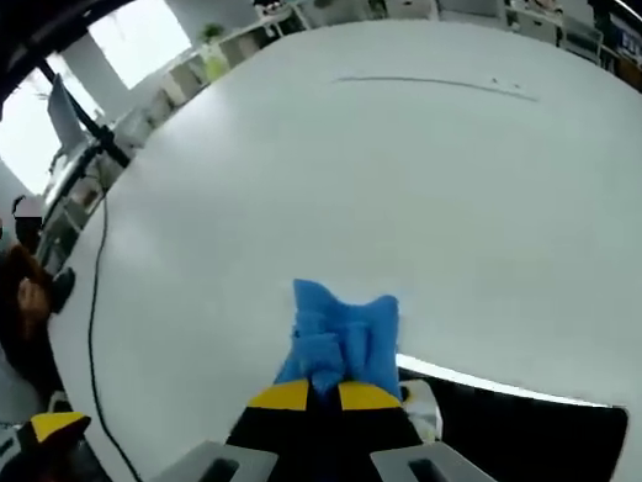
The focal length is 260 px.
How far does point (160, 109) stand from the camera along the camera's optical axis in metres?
3.46

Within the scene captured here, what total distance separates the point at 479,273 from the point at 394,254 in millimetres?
57

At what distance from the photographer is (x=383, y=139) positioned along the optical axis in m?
0.23

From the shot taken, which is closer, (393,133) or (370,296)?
(370,296)

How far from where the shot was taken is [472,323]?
0.405 ft

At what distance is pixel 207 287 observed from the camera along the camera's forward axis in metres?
0.19

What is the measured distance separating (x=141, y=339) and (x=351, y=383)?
0.20 m

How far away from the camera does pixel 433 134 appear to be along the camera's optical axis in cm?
21.7

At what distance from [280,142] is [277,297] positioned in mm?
184

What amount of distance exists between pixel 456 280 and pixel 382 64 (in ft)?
1.24

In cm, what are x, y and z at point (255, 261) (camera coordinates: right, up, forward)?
(-4.9, -1.5, 19.0)

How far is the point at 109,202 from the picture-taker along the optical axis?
390 millimetres

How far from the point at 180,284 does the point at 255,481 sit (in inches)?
7.69

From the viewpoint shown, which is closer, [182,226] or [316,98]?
[182,226]

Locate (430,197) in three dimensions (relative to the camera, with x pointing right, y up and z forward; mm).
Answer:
(81, 33, 178)

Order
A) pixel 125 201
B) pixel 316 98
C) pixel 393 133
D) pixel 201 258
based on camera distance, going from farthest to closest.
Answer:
pixel 125 201
pixel 316 98
pixel 393 133
pixel 201 258

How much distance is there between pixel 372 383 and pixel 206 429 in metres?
0.12

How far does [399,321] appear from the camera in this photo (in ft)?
0.45

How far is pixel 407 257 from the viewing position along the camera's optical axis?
0.519 ft

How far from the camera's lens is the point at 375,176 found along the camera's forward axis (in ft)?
0.67

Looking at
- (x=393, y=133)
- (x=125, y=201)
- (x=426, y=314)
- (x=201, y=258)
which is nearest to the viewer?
(x=426, y=314)

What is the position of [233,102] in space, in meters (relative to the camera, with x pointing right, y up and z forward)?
(-0.159, 0.263, 0.418)
